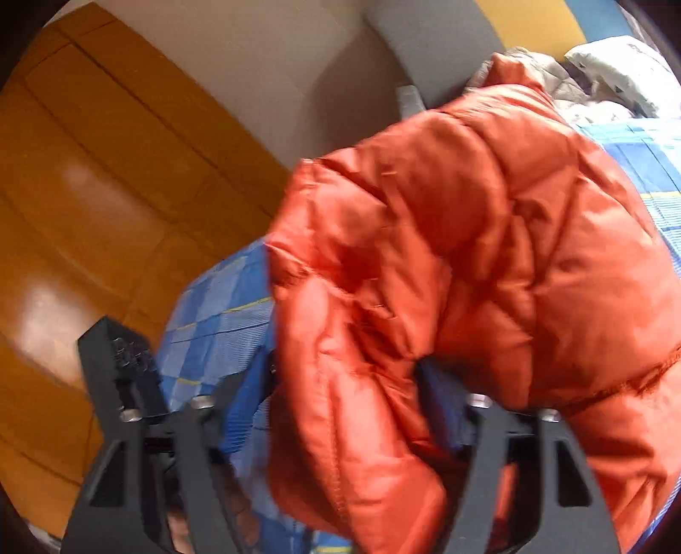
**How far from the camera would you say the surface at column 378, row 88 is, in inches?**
It's 38 inches away.

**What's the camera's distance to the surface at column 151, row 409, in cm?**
I'd estimate 13 centimetres.

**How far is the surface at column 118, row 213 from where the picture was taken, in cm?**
Somewhere near 73 centimetres.

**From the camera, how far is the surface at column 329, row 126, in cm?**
Close to 120 centimetres.

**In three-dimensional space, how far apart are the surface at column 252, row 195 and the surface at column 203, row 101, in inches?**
They're about 26 inches apart.

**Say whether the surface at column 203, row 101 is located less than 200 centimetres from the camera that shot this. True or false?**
true

